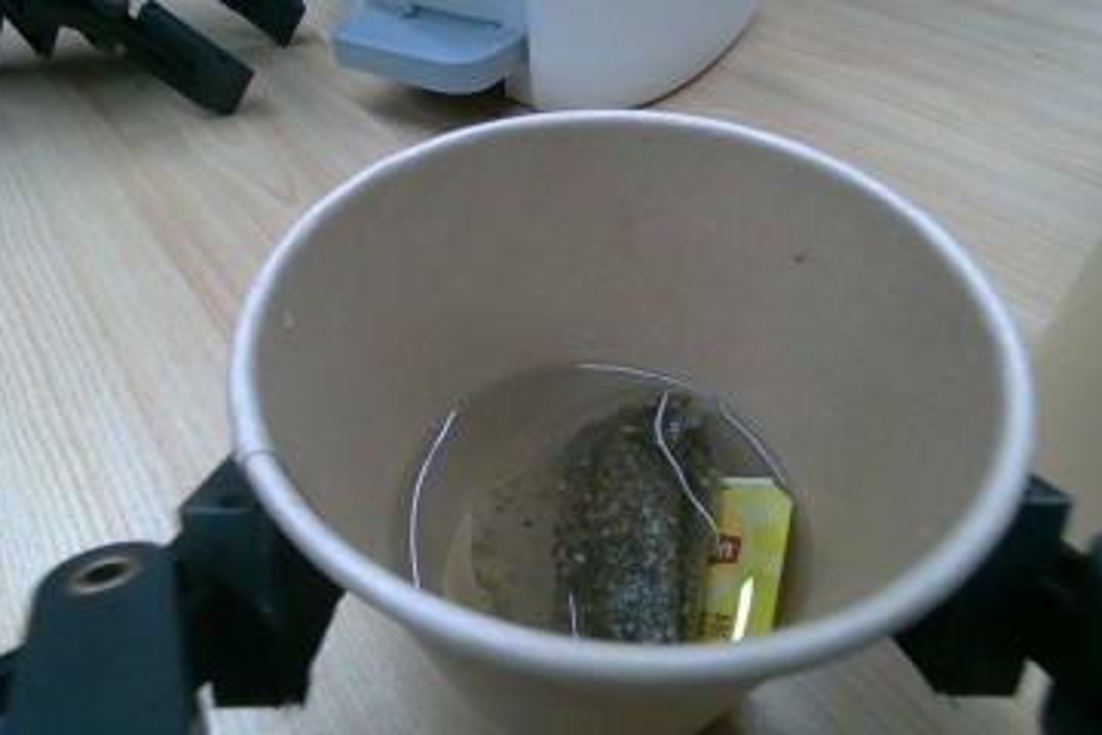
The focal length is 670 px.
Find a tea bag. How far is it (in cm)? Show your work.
Location: (638, 467)
Endpoints: (559, 508), (715, 523)
Apparent size = sqrt((715 - 559)^2 + (523 - 508)^2) = 157 px
True size ≈ 2.4 cm
Distance = focal length * true size / apparent size = 670 * 2.4 / 157 = 10.2 cm
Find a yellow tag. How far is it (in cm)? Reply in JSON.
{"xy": [745, 561], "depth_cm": 9.5}
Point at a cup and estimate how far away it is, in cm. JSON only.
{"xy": [656, 240], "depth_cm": 10.0}
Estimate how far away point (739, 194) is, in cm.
9.1
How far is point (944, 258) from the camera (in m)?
0.071
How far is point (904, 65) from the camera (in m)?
0.277
